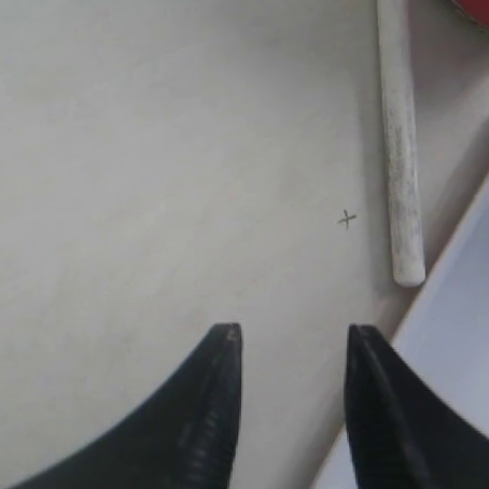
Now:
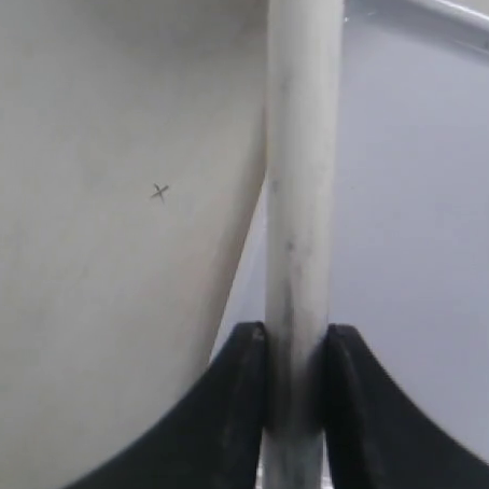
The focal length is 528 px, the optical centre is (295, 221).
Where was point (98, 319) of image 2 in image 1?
[249, 336]
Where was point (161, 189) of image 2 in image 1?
[349, 216]
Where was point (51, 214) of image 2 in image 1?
[241, 211]
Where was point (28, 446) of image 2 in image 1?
hidden
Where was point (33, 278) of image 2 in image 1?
[201, 273]
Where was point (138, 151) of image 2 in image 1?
[339, 174]
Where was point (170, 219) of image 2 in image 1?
[347, 250]
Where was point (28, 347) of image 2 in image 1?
[168, 349]
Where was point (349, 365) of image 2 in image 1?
on the gripper
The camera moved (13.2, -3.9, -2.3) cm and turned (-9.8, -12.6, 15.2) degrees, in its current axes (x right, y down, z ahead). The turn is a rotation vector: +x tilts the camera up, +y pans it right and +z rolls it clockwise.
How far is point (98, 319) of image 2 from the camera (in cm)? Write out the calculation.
Match in image 1: (249, 336)
Lens distortion: small
Corrected for the turn = (249, 336) rotated by (9.8, 12.6, -15.2) degrees = (384, 238)
Parallax in x = 384 − 98 = 286 px
Pixels from centre = 384 − 295 = 89 px
Depth = (focal length × move right − pixels from centre × move ahead) ÷ parallax = (528 × 13.2 − 89 × (-2.3)) ÷ 286 = (6969.6 − (-204.7)) ÷ 286 = 7174.3 ÷ 286 = 25.1 cm
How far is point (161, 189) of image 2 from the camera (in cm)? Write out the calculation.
Match in image 1: (349, 216)
Lens distortion: small
Corrected for the turn = (349, 216) rotated by (9.8, 12.6, -15.2) degrees = (456, 92)
Parallax in x = 456 − 161 = 295 px
Pixels from centre = 456 − 295 = 161 px
Depth = (focal length × move right − pixels from centre × move ahead) ÷ parallax = (528 × 13.2 − 161 × (-2.3)) ÷ 295 = (6969.6 − (-370.3)) ÷ 295 = 7339.9 ÷ 295 = 24.9 cm
